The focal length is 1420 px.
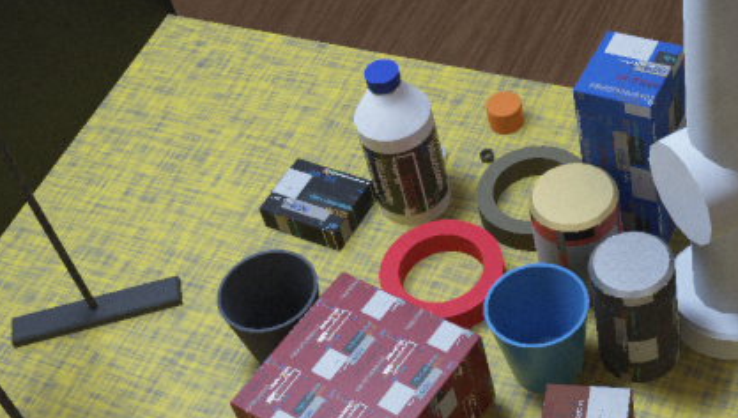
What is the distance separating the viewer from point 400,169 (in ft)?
4.110

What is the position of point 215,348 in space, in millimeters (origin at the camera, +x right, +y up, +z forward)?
(-137, -124, 1262)

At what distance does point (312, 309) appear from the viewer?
1.155 m

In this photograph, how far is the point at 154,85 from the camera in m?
1.513

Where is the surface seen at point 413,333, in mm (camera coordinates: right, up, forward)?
(35, -99, 1117)

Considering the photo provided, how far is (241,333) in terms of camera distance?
1.168m

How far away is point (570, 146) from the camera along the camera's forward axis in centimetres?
133.5

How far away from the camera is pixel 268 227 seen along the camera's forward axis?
52.97 inches

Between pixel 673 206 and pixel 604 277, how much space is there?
0.075 meters

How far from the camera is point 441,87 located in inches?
56.03

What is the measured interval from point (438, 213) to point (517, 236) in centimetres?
9.1

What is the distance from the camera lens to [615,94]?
1.107m

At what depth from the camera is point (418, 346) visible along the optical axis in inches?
43.63

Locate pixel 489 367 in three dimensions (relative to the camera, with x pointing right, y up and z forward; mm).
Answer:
(101, -134, 1187)
